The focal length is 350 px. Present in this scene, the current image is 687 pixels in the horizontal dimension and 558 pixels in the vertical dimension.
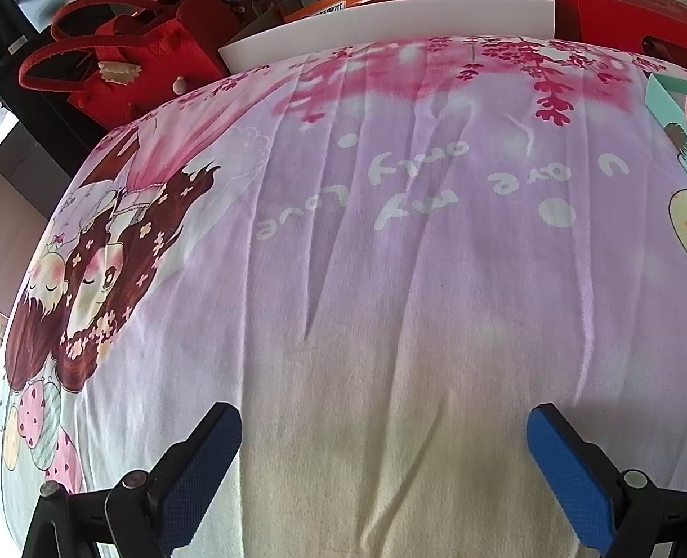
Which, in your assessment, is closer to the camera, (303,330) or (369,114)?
(303,330)

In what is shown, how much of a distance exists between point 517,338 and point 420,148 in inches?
4.95

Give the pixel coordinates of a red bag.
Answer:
[119, 62]

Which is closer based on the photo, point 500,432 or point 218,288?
point 500,432

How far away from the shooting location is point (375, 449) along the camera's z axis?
0.115 metres

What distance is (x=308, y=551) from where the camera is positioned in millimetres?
100

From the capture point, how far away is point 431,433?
112mm

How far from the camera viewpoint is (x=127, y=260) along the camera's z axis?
0.754 ft

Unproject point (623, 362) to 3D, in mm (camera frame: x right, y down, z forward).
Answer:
(108, 30, 99)

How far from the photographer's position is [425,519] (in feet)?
0.315

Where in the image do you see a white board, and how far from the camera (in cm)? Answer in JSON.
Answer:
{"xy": [384, 28], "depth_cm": 31.4}

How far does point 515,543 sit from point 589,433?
0.048 m

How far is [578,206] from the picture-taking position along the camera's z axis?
0.461 feet

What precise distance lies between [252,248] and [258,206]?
0.106 feet

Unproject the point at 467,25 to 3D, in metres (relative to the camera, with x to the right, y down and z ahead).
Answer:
(0.122, -0.280, 0.283)

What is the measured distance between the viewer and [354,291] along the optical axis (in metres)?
0.153

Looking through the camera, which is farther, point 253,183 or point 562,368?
point 253,183

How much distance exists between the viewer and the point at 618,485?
0.049 metres
